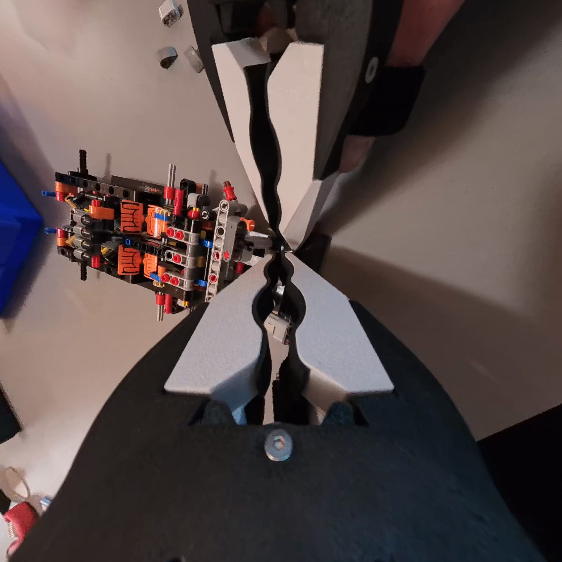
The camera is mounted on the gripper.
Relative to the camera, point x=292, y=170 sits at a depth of 105 mm.
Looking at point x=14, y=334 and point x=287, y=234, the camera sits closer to point x=287, y=234.
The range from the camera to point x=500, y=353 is 133 mm.
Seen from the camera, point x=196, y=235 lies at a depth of 154 mm.
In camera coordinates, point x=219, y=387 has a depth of 64 mm.
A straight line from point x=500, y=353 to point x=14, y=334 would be 520 mm long.
